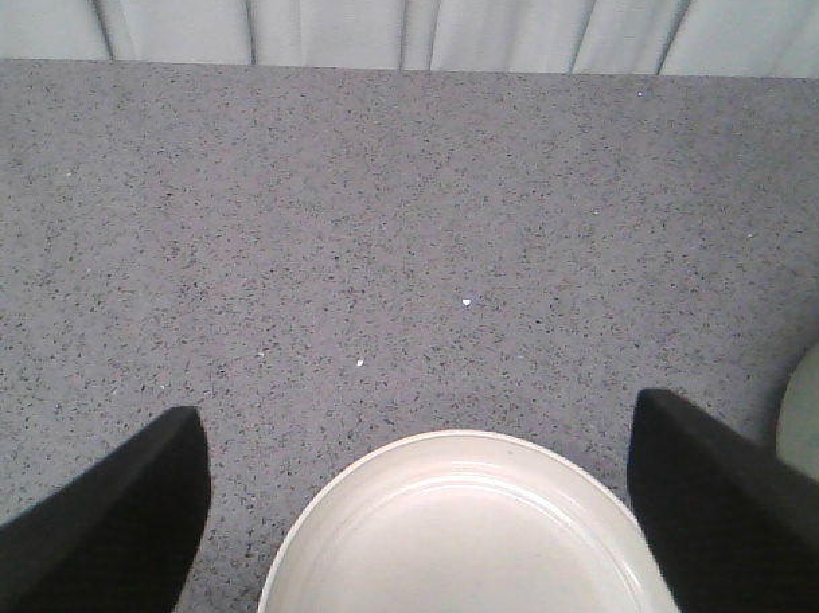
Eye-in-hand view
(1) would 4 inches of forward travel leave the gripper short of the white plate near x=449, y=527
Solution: yes
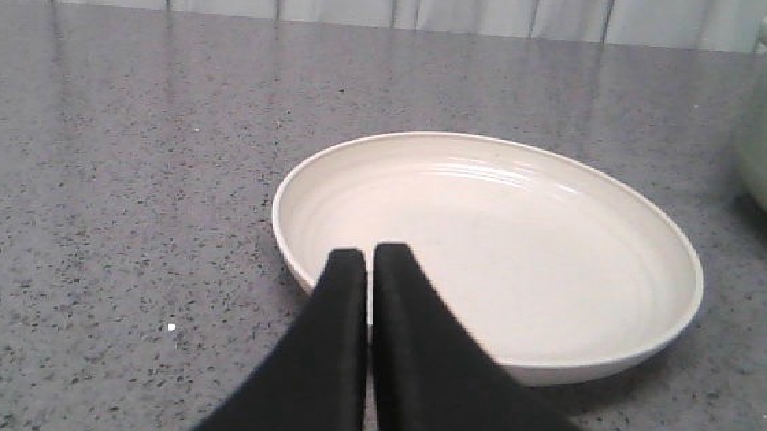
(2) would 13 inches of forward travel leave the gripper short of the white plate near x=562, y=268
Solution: no
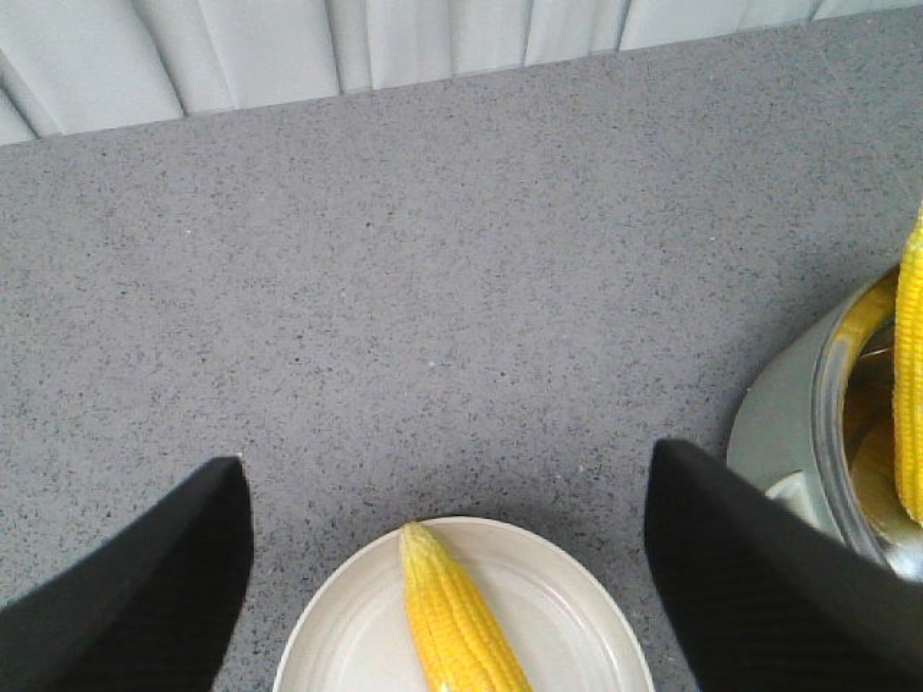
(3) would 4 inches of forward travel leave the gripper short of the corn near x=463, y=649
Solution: yes
